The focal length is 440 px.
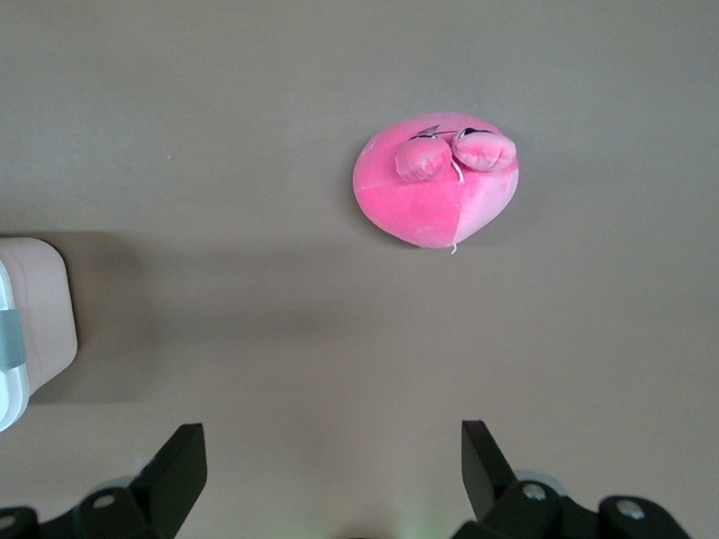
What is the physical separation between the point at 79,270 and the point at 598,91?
0.74 m

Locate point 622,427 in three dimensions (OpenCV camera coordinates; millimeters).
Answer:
(386, 231, 637)

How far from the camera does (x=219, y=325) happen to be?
0.62 meters

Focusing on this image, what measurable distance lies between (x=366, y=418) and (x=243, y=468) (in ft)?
0.69

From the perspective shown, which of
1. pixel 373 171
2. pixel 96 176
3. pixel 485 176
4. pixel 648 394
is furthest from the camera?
pixel 648 394

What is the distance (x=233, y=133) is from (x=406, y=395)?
1.435 ft

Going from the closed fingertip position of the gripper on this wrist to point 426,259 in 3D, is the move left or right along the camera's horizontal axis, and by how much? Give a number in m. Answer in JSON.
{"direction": "right", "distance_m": 0.098}

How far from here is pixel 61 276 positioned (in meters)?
0.58

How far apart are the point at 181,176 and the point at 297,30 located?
0.24 meters

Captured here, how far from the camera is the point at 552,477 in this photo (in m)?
0.66

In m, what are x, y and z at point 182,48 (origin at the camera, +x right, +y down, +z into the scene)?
(-0.228, -0.283, 0.547)

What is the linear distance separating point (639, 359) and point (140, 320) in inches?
28.24

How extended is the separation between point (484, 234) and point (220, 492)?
0.56 meters

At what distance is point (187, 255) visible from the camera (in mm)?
602

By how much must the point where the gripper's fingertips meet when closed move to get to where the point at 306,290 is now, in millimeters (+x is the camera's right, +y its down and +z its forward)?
(-67, -33, 444)

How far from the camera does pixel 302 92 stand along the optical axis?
555 mm

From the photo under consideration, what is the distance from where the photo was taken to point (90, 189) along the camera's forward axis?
586mm

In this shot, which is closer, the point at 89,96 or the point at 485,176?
the point at 485,176

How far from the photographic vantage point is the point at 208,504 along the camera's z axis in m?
0.68

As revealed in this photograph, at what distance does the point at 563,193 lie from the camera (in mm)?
572

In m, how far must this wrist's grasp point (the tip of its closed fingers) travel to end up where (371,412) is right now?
0.50

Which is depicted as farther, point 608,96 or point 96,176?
point 96,176

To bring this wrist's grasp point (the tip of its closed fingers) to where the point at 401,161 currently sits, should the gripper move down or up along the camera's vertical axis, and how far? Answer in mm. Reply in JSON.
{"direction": "up", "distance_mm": 161}

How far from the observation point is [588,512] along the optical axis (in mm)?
104

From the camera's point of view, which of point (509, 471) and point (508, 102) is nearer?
point (509, 471)

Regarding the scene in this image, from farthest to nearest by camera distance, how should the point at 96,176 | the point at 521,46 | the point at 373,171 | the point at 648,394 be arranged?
the point at 648,394
the point at 96,176
the point at 521,46
the point at 373,171

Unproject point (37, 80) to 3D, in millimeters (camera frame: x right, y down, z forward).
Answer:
(-421, -248, 559)
